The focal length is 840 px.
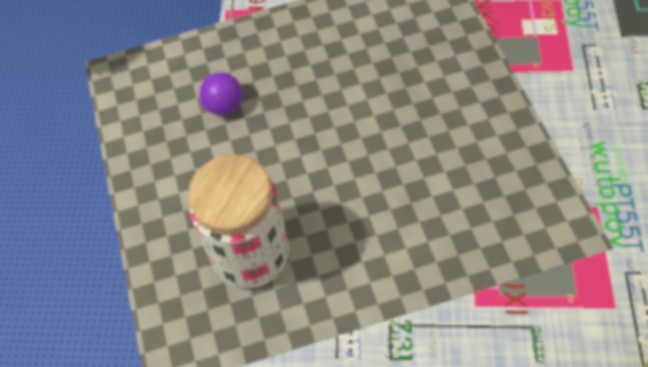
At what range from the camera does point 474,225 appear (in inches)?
29.92

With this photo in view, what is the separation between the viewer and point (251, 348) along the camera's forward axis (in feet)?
2.36

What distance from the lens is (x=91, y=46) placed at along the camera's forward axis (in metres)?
2.10

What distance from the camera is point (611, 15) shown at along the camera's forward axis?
86.3 centimetres

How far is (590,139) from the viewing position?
2.609 ft

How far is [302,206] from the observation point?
0.78m

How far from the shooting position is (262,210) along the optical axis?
0.65m

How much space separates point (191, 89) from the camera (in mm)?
850
